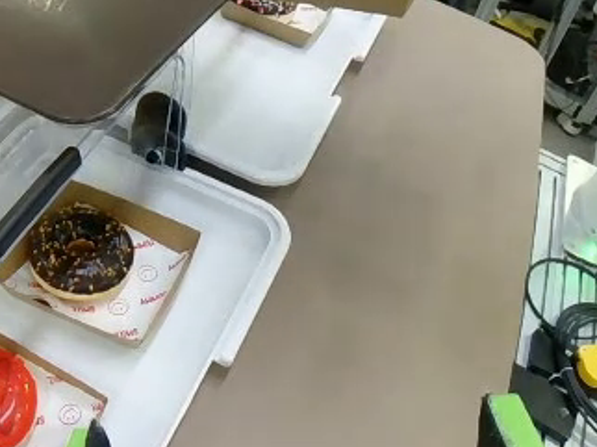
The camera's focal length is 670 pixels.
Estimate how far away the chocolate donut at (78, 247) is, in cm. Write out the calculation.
True size ≈ 8.9 cm
Opposite edges: (30, 251), (132, 251)
Size in the image = 132 − 30 = 102 px
Distance = focal length × true size / size in the image = 670 × 8.9 / 102 = 58.5 cm
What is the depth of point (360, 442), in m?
0.544
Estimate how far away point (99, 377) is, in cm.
53.4
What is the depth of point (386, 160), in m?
0.767
